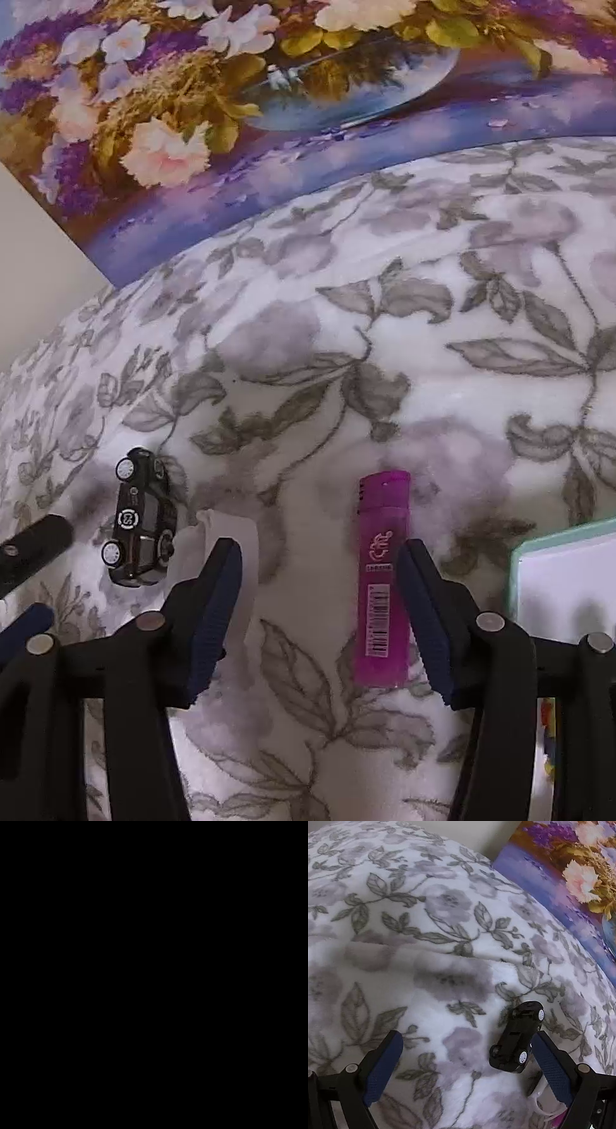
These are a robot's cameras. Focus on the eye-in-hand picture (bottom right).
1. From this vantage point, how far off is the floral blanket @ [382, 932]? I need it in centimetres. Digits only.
15.9
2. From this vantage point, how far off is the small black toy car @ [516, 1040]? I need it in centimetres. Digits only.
13.5
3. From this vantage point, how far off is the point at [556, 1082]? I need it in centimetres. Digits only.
6.8
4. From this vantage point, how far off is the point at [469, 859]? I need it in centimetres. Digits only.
27.9
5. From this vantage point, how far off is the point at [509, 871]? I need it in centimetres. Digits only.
28.2
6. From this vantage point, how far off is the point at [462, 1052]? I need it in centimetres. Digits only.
13.8
